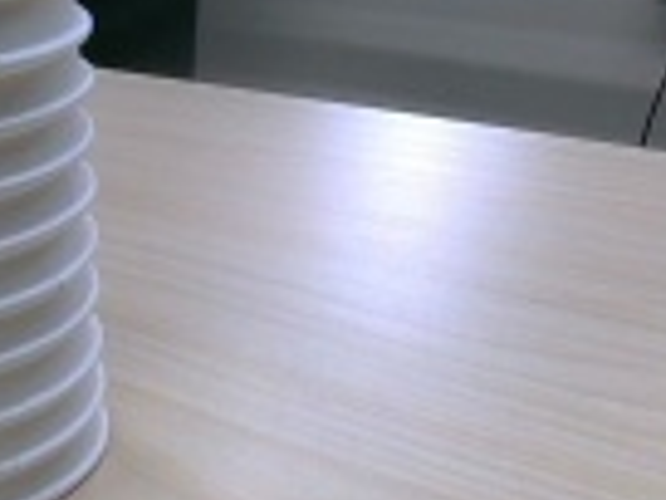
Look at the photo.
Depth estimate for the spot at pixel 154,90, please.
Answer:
57.9 centimeters.
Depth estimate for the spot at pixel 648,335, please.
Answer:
32.0 centimeters.
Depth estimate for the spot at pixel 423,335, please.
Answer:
31.4 centimeters.
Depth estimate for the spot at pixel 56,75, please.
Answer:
20.0 centimeters.
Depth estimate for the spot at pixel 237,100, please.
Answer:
56.8 centimeters.
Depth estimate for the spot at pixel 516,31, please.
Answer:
163.8 centimeters.
